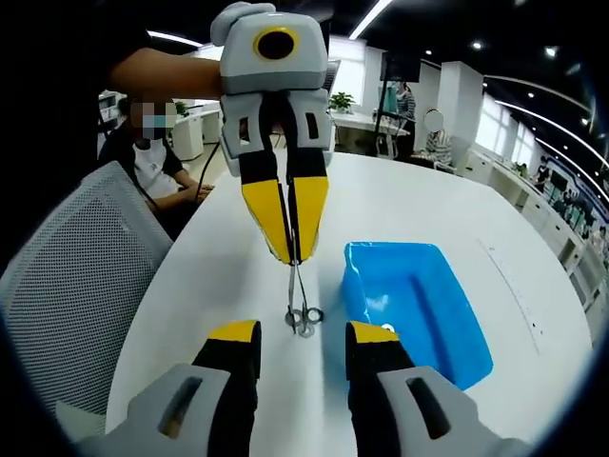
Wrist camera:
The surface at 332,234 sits 301 millimetres from the camera.
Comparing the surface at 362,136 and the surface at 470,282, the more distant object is the surface at 362,136.
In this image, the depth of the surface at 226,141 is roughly 114 millimetres.
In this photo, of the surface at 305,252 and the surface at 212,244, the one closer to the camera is the surface at 305,252.
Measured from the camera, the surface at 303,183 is 113 millimetres away.
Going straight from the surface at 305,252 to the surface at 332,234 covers 196 millimetres.
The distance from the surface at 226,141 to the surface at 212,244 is 185 millimetres.
